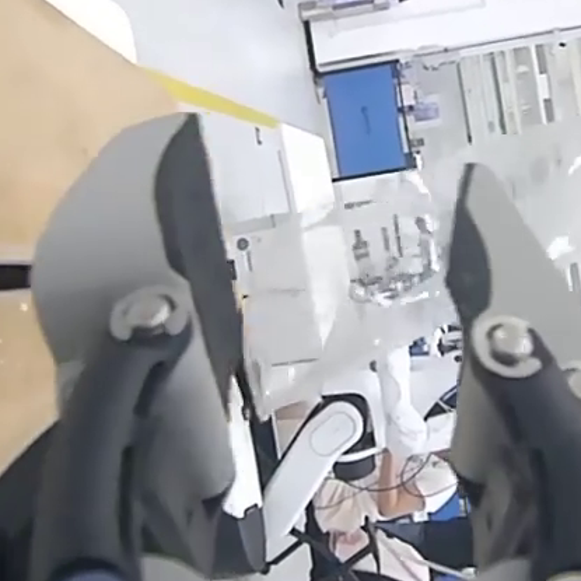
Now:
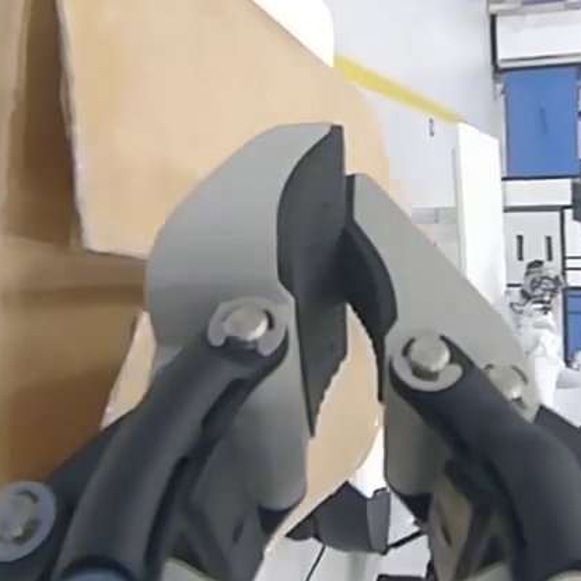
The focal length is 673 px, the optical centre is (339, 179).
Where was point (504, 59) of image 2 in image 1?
[322, 63]
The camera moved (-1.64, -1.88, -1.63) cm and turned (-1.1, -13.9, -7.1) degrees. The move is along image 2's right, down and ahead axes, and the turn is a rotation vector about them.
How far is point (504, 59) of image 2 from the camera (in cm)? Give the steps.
In image 1: (322, 63)
Lens distortion: small
Corrected for the turn = (322, 63) rotated by (1.1, 13.9, 7.1) degrees = (503, 55)
Shift in y = 55 - 59 = -4 px, too small to triangulate
Depth: about 646.8 cm
